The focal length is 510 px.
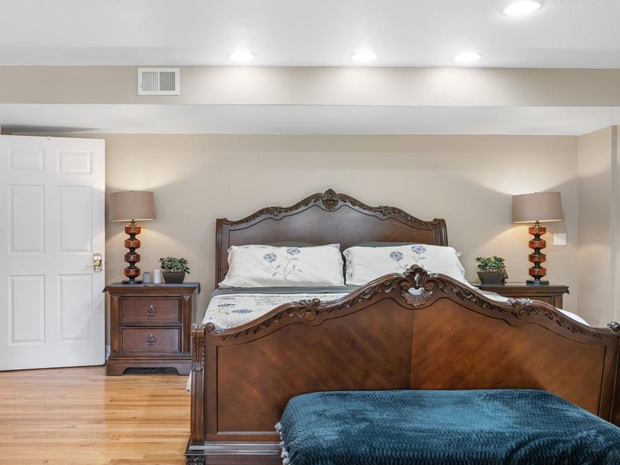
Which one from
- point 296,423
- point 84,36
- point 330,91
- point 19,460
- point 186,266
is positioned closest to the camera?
point 296,423

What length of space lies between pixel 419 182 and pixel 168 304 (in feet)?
7.86

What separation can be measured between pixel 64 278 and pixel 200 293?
1124 mm

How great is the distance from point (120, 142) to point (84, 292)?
132cm

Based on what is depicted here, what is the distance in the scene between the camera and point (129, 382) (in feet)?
12.1

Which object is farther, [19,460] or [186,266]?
[186,266]

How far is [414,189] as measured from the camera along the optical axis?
15.1ft

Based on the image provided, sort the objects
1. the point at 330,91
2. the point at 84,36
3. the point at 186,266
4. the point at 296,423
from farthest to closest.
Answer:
the point at 186,266
the point at 330,91
the point at 84,36
the point at 296,423

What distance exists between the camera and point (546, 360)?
2.43 metres

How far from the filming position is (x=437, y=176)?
463 cm

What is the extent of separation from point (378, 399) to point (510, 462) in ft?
1.72

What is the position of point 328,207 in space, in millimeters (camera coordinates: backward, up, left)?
(-4372, 210, -138)

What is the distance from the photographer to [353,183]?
4513 millimetres

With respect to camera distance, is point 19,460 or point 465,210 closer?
point 19,460

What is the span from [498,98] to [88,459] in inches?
133

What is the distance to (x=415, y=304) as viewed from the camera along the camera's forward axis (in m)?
2.30

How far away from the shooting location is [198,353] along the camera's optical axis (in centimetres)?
223

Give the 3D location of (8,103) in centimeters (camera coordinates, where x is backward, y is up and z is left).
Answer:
(-324, 88, 205)

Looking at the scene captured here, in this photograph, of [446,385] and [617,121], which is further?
[617,121]

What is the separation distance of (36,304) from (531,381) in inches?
138

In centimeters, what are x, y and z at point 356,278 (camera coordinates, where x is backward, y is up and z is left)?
(-392, -35, -33)

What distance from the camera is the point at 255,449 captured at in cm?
228

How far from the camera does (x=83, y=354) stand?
4.02 metres
